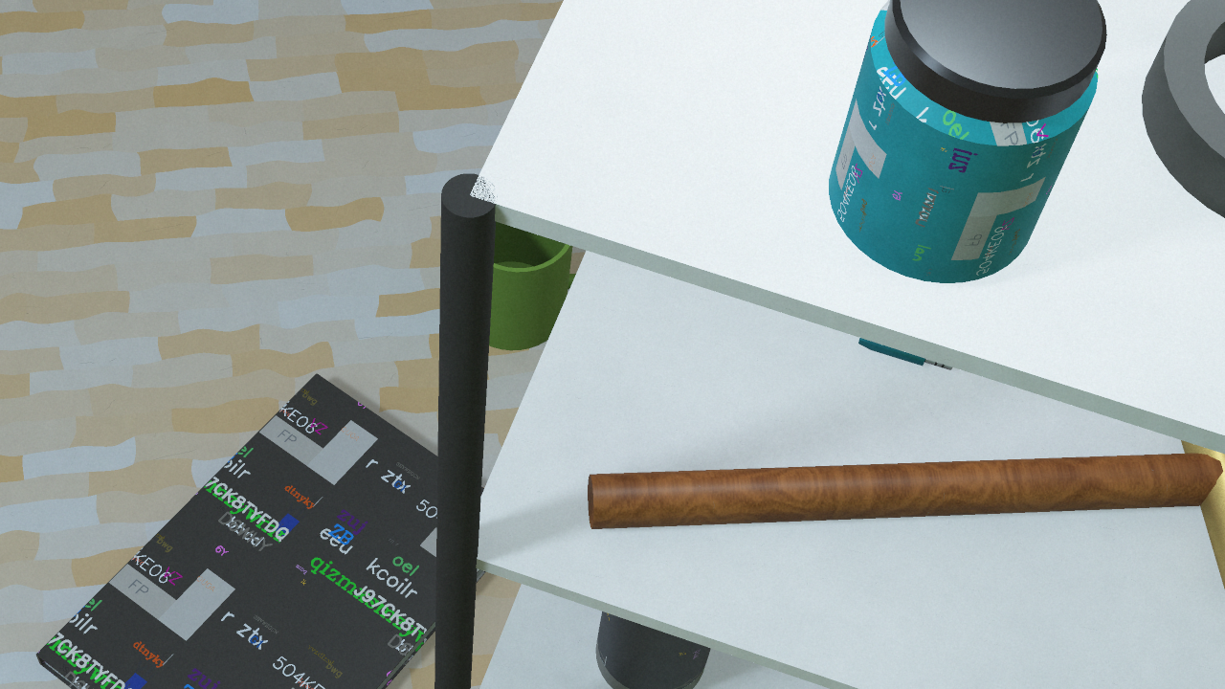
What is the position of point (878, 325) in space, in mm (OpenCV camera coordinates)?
(87, -6, 605)

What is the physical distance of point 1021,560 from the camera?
860 millimetres

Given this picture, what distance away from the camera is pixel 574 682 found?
1088mm

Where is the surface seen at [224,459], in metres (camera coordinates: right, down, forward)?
(-0.243, 0.072, 1.161)

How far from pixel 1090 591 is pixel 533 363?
0.467 m

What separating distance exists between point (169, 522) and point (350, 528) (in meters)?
0.108

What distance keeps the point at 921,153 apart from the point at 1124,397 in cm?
10.9

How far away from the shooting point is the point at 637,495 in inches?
32.81

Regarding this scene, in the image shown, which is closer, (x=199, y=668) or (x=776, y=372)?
(x=776, y=372)

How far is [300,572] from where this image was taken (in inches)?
43.56

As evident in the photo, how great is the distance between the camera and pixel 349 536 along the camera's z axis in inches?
44.19

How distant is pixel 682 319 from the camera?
919 mm

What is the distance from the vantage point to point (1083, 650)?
32.98 inches

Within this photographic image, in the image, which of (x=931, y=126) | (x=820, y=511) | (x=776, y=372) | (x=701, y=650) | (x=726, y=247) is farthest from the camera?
(x=701, y=650)

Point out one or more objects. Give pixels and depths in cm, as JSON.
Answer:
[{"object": "jar", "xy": [962, 130], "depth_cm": 55.0}]

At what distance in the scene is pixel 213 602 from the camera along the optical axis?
3.581ft

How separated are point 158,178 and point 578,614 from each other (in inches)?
17.08

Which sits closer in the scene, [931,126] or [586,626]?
[931,126]
